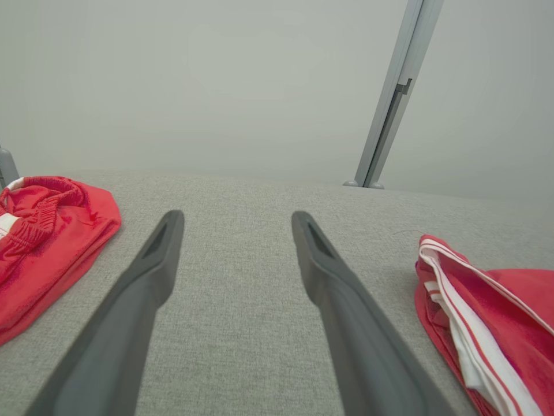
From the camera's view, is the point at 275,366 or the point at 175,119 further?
the point at 175,119

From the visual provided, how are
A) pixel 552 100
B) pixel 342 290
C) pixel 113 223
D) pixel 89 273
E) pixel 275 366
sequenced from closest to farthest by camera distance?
pixel 342 290 < pixel 275 366 < pixel 89 273 < pixel 113 223 < pixel 552 100

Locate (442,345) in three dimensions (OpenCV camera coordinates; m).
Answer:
(0.123, 0.103, 0.225)

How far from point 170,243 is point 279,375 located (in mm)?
154

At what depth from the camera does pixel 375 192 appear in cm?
45.2

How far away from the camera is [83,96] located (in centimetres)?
62.6

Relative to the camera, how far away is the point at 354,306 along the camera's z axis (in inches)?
2.75

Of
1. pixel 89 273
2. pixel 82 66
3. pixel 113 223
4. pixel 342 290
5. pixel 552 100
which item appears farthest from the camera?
pixel 552 100

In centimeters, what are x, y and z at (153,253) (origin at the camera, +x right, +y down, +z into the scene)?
(-3.5, 1.3, 7.8)

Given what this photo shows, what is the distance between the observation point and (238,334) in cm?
21.1

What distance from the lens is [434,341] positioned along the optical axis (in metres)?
0.227

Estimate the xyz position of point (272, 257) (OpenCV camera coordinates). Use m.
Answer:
(-0.006, 0.050, 0.282)

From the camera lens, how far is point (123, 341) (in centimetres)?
5.8

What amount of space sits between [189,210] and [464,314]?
0.922 ft

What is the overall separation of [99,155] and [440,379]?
82.3 centimetres

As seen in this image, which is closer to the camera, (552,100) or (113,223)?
(113,223)

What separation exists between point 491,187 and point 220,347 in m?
0.865

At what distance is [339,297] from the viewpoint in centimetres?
7.2

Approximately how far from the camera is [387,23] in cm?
58.7

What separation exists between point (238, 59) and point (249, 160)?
23.9cm

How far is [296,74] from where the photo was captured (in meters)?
0.630

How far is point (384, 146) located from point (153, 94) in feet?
1.898

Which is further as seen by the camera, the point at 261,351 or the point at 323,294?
the point at 261,351
